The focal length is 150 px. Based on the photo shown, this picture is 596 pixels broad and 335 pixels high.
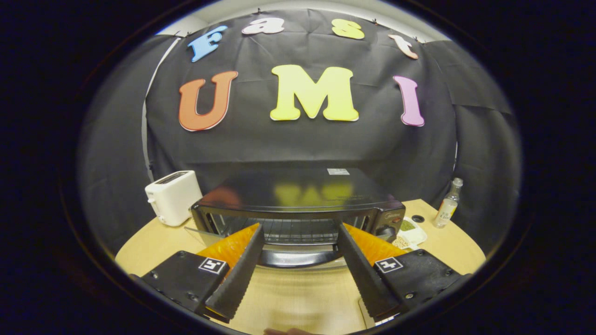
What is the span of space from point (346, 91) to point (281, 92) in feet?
0.89

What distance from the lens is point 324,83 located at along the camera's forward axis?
20.33 inches

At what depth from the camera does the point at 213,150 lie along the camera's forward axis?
21.25 inches

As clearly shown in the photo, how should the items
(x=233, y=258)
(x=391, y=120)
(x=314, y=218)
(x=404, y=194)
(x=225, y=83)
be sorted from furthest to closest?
(x=404, y=194) → (x=391, y=120) → (x=225, y=83) → (x=314, y=218) → (x=233, y=258)

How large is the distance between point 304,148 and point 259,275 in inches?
19.66

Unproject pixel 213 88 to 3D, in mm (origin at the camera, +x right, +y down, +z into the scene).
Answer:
(-390, -413, 471)

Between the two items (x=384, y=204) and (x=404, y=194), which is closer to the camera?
(x=384, y=204)

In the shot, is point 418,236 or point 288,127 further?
point 288,127

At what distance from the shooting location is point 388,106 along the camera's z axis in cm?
53.8

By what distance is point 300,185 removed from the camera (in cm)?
27.8

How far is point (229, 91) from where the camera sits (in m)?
0.49

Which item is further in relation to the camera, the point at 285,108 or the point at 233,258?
the point at 285,108

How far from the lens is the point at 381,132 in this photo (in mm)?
566

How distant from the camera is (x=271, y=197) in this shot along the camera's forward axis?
0.743ft

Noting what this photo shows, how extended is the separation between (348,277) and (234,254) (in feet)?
0.93

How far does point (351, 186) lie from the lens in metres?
0.27

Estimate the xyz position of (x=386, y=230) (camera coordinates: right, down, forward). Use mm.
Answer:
(130, 105, 186)

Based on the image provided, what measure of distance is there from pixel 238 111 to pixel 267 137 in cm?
17.9

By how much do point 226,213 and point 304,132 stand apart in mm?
453

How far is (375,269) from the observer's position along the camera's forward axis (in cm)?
6.2

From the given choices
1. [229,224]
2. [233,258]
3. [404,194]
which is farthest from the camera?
[404,194]

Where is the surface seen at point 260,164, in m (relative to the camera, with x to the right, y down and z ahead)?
(-0.161, -0.029, 0.571)

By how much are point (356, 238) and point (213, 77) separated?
792 millimetres
